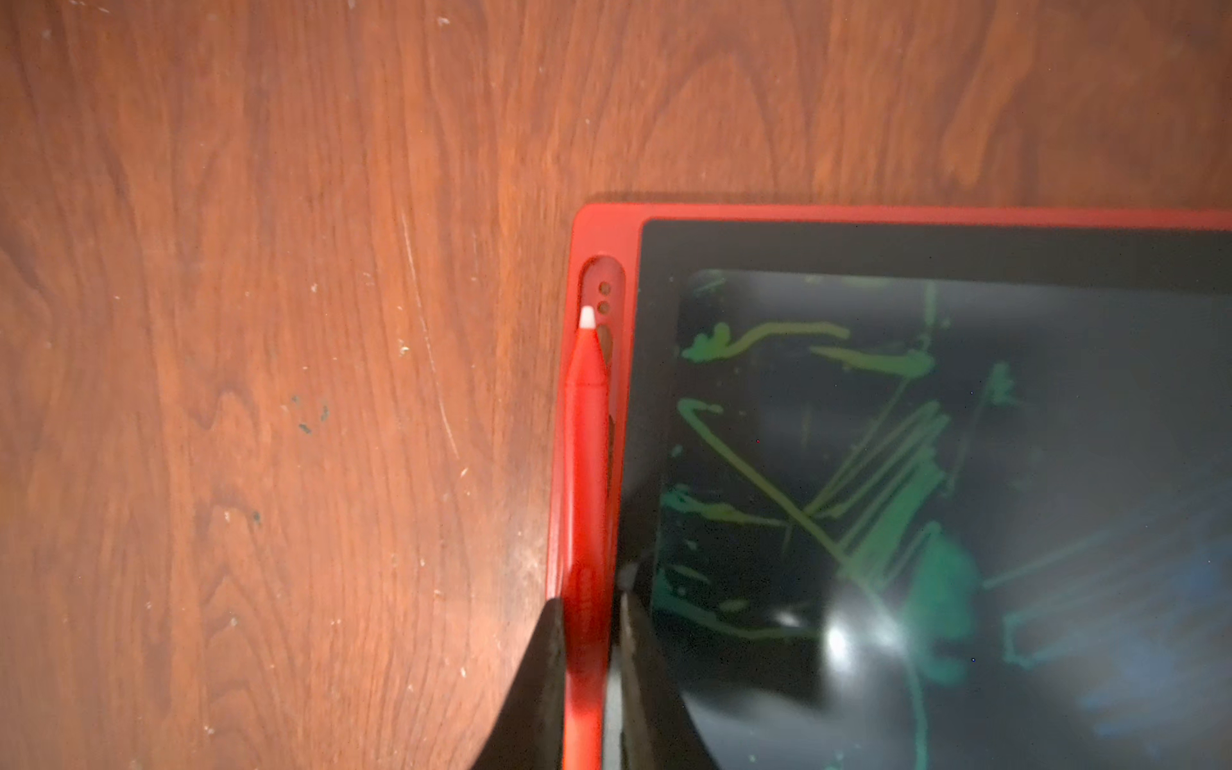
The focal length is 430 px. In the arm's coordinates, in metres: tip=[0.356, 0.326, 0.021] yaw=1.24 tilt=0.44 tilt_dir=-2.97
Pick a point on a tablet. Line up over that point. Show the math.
Tablet: at (935, 216)
Spot straight below the gripper: (599, 625)
Error right in the image ~ 0.061 m
Error up in the image ~ 0.080 m
Image right, in the arm's axes = (cos(yaw), sin(yaw)) = (cos(1.24), sin(1.24)) = (0.325, 0.946)
Image up, in the arm's axes = (-sin(yaw), cos(yaw)) = (-0.946, 0.325)
Move = error right * image right + error up * image up = 0.061 * (0.325, 0.946) + 0.080 * (-0.946, 0.325) = (-0.056, 0.084) m
Goal = tip + move = (0.356, 0.326) + (-0.056, 0.084) = (0.300, 0.410) m
Distance to move = sqrt((-0.056)**2 + 0.084**2) = 0.101 m
Already lined up (within 0.02 m)? 0.101 >= 0.02, so no
